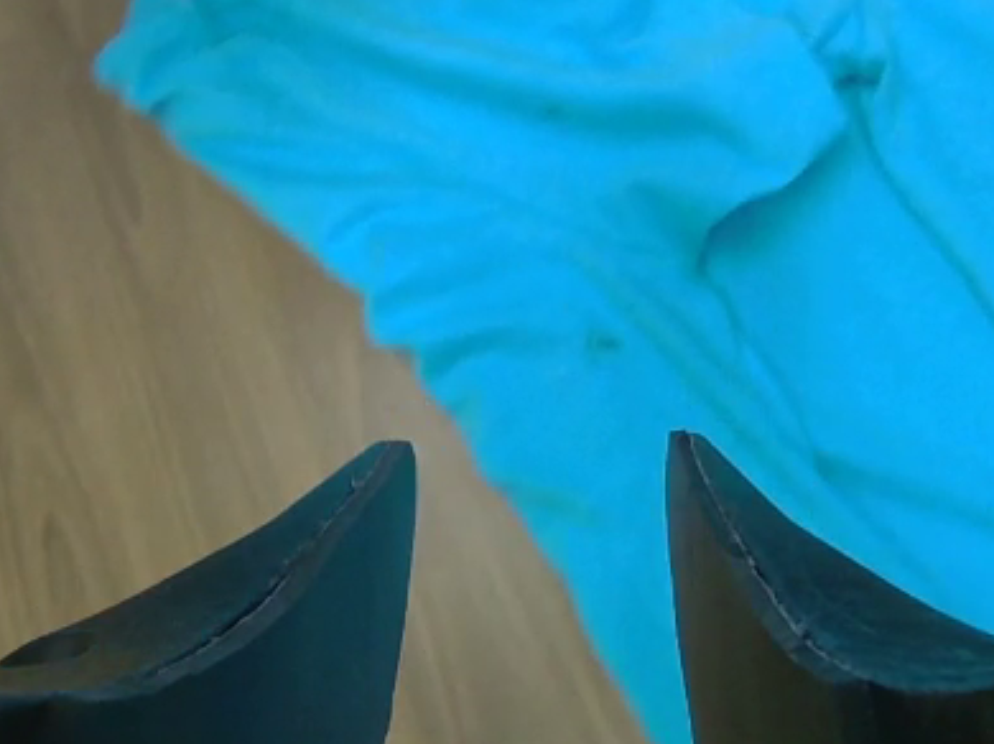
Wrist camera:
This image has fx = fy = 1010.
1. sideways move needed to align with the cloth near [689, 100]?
4.0 centimeters to the right
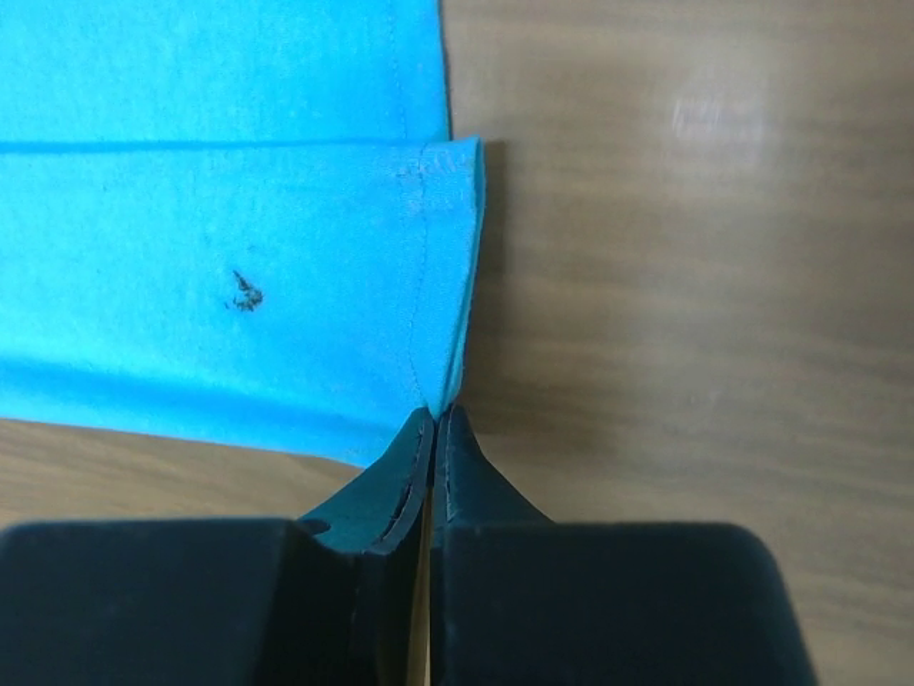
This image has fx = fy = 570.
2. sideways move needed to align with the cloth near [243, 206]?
5.3 centimeters to the left
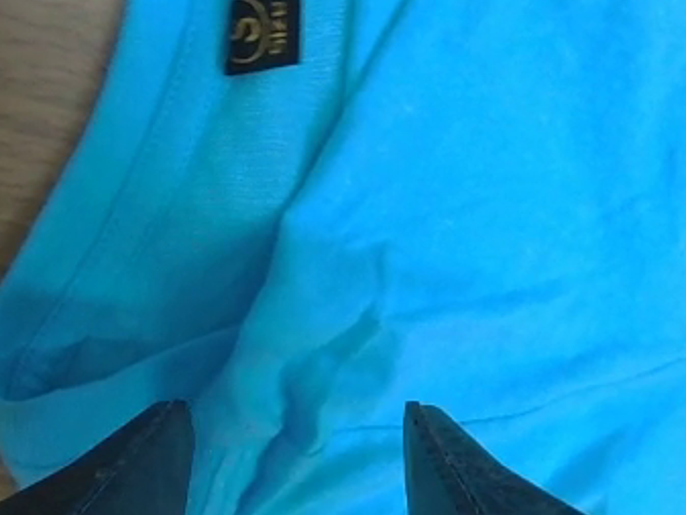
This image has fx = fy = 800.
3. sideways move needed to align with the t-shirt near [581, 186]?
7.3 centimeters to the right
